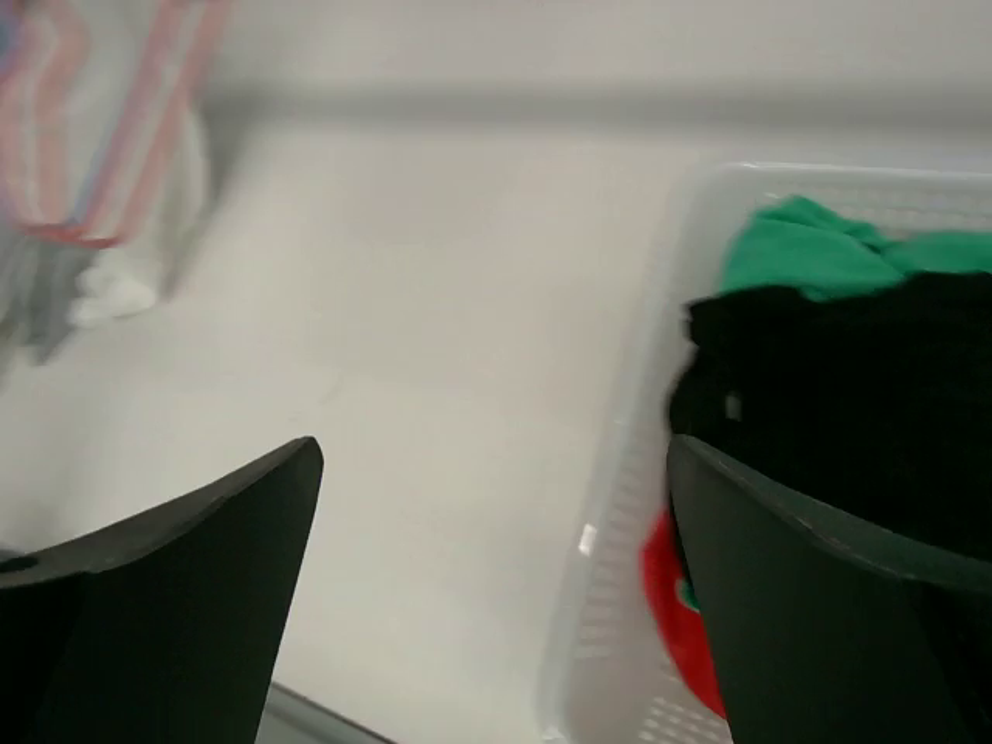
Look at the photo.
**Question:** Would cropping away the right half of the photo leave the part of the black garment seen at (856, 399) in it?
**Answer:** no

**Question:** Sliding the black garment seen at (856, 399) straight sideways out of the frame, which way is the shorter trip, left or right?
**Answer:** right

